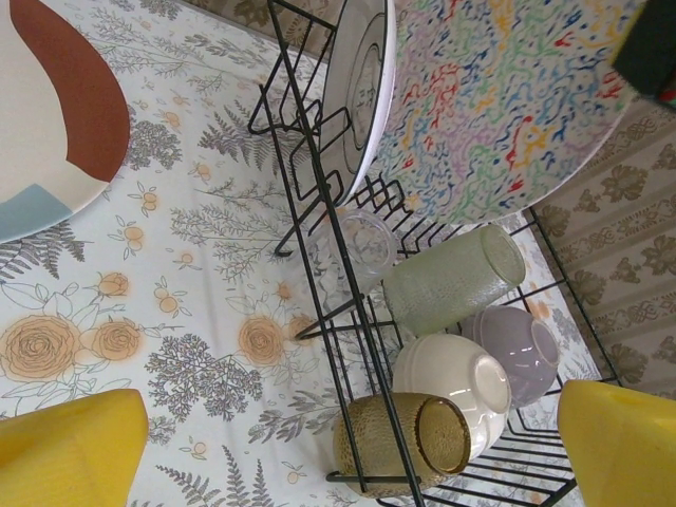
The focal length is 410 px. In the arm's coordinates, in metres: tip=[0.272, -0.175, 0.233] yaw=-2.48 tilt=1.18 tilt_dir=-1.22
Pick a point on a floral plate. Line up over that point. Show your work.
Floral plate: pixel (510, 94)
Going straight down, the gripper lands at: (126, 491)
Error right in the picture ~ 0.161 m
Error up in the picture ~ 0.260 m
Picture right, in the arm's axes = (cos(yaw), sin(yaw)) = (cos(-2.48), sin(-2.48)) = (-0.789, -0.614)
Picture up, in the arm's axes = (-sin(yaw), cos(yaw)) = (0.614, -0.789)
Move = error right * picture right + error up * picture up = 0.161 * (-0.789, -0.614) + 0.260 * (0.614, -0.789) = (0.033, -0.304) m
Goal = tip + move = (0.272, -0.175) + (0.033, -0.304) = (0.305, -0.479) m
Length of the move = sqrt(0.033**2 + (-0.304)**2) = 0.306 m
Lined up before the move (within 0.02 m)? 0.306 >= 0.02, so no
